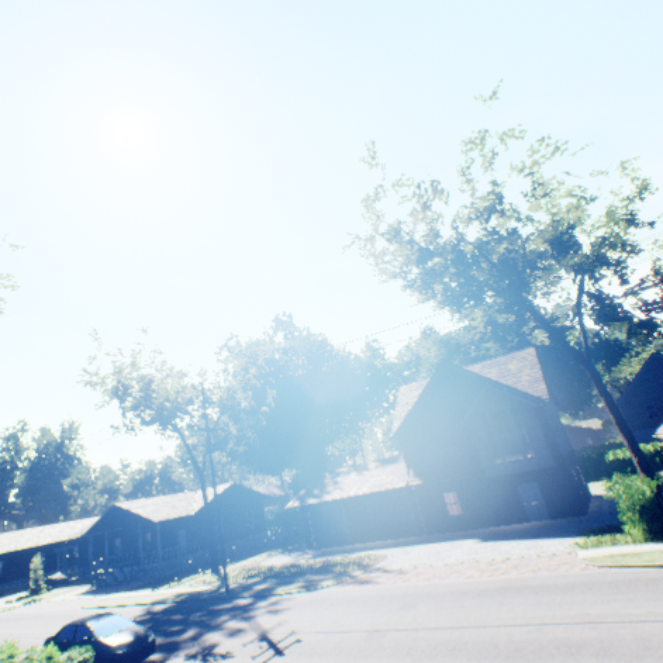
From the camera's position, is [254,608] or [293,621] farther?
[254,608]

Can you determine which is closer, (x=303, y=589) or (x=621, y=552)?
(x=621, y=552)

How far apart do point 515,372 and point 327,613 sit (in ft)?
75.7

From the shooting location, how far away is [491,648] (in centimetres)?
1220

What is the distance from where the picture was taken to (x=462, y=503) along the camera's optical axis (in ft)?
107

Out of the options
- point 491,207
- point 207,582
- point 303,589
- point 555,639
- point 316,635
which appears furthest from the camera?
point 207,582

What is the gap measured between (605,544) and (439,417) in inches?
554

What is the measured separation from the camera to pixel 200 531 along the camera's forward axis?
4305 centimetres

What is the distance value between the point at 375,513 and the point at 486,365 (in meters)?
14.5

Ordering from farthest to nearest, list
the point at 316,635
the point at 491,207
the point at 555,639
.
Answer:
the point at 491,207 > the point at 316,635 > the point at 555,639

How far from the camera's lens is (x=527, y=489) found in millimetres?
30872

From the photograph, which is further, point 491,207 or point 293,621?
point 491,207

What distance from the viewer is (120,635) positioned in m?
15.9

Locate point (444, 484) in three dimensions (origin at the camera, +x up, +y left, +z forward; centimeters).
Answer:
(-1083, -773, 3322)

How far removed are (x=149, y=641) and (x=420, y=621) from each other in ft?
31.3

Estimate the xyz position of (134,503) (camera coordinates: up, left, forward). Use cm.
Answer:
(-1662, 1913, 4238)

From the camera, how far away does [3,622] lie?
3004 centimetres

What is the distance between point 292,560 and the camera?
109 ft

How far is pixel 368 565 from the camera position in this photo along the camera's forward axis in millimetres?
26269

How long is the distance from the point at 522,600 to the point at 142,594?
2573cm

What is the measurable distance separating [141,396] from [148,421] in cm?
314

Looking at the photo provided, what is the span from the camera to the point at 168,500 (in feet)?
148

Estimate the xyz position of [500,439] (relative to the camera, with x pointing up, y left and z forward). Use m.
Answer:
(-9.45, -14.44, 41.37)
